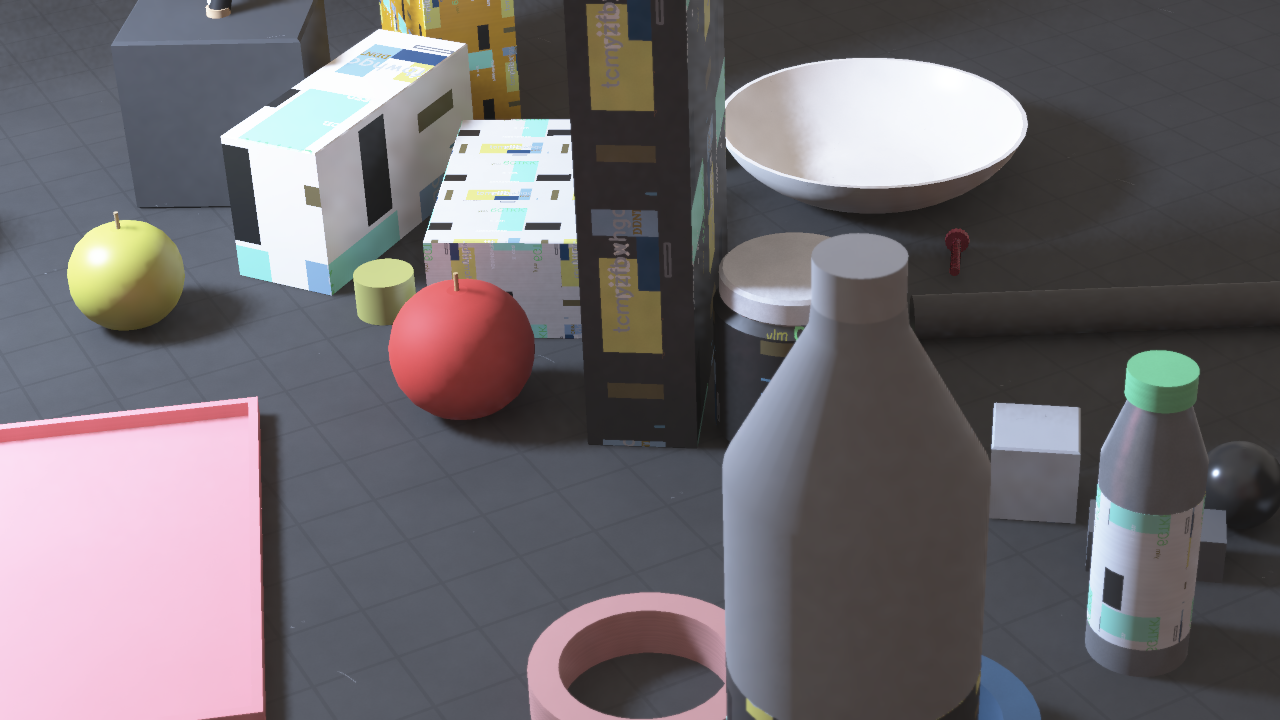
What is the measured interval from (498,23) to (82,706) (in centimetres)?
61.7

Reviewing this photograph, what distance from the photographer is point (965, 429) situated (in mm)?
731

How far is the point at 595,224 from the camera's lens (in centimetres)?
112.1

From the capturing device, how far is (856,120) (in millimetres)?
1497

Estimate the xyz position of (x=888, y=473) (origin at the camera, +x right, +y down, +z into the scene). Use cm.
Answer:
(7.7, 3.5, 70.7)

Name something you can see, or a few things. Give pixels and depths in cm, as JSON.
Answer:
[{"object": "bottle", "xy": [1148, 521], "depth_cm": 96.8}]

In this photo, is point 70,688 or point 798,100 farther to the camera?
point 798,100

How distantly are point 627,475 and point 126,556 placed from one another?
9.99 inches

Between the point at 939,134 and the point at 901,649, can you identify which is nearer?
the point at 901,649

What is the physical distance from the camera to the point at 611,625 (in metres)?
1.026

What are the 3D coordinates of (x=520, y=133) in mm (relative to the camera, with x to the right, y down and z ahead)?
(-73, -138, 1377)

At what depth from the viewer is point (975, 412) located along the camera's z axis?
120.4cm

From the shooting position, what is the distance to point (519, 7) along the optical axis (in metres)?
1.718

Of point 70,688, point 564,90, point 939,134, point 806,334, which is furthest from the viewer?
point 564,90

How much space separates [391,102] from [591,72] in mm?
302

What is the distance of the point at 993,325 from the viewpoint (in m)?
1.256

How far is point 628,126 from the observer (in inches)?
42.99

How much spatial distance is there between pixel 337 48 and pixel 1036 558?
2.545 ft
